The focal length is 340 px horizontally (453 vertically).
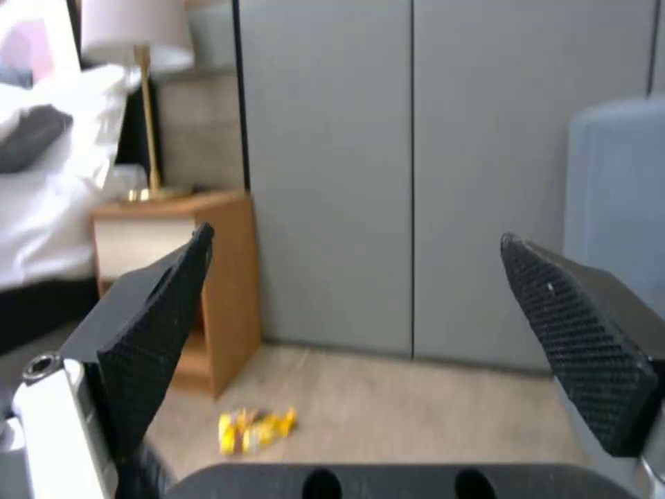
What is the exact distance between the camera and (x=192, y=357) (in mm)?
1035

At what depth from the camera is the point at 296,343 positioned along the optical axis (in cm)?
119.5

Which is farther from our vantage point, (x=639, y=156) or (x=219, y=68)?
(x=219, y=68)

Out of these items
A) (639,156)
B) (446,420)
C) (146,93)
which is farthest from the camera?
(146,93)

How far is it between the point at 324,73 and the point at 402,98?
24.4 cm

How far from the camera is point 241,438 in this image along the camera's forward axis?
780 millimetres

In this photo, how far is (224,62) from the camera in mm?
1112

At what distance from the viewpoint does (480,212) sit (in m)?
0.93

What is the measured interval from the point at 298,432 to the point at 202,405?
30.2cm

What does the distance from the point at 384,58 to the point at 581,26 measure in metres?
0.47

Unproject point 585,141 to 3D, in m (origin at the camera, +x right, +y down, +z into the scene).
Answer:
(0.535, -0.173, 0.708)

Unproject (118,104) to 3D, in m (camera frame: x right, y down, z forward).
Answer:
(-0.729, -0.370, 1.140)

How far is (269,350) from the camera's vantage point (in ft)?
3.87

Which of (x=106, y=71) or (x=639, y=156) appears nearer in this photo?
(x=639, y=156)

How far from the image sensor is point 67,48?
3.887 ft

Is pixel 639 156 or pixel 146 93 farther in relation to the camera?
pixel 146 93

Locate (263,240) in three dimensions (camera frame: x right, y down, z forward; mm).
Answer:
(-242, -24, 1179)

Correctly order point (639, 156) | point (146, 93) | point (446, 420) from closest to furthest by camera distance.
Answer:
point (639, 156)
point (446, 420)
point (146, 93)

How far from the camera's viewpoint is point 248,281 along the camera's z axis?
113.6 cm

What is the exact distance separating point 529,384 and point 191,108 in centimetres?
124.8

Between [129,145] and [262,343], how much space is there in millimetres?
736

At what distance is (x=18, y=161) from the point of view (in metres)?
0.96

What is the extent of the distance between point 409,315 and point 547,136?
516 millimetres
